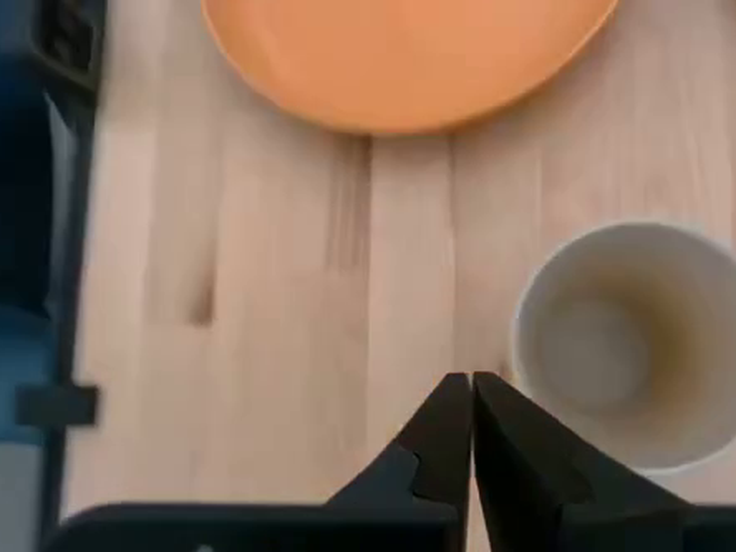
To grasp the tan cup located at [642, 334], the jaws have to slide right.
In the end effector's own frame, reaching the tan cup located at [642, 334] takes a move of 3.8 inches to the right, 1.8 inches down and 5.2 inches forward.
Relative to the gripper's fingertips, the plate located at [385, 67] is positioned 1.1 inches to the left, 2.9 inches up and 8.5 inches forward.
